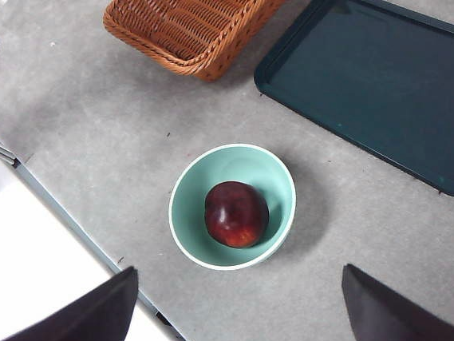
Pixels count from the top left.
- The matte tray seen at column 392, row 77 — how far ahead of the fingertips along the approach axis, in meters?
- 0.289 meters
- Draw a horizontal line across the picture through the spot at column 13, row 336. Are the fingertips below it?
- No
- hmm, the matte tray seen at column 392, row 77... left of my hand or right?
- Right
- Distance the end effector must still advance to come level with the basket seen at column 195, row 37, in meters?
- 0.411 meters
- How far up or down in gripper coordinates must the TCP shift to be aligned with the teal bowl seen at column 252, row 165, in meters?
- 0.037 meters down
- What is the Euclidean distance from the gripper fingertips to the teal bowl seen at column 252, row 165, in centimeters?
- 24.9 centimeters
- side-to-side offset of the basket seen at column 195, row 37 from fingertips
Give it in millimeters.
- 58 millimeters to the left
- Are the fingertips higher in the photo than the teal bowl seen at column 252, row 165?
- No
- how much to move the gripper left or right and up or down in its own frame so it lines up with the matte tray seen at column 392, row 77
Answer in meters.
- 0.158 meters to the right, 0.045 meters up
